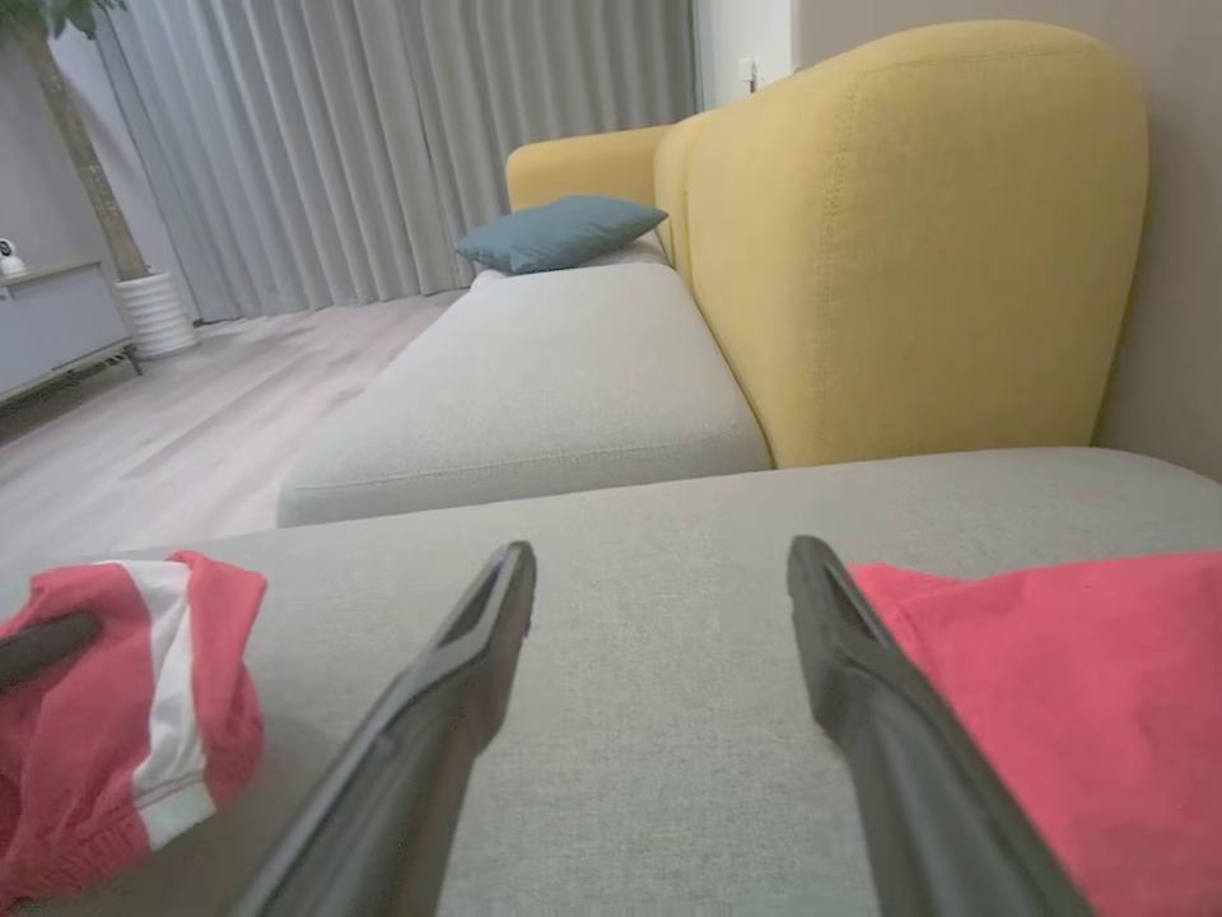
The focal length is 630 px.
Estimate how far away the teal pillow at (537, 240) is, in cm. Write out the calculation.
Physical size ≈ 52.0 cm
Edges: (472, 260), (650, 207)
Size in pixels = sqrt((650 - 472)^2 + (260 - 207)^2) = 186 px
Depth = focal length * physical size / size in pixels = 630 * 52.0 / 186 = 176.1 cm
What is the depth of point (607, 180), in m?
2.613
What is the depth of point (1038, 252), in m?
0.520
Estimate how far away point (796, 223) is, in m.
0.561
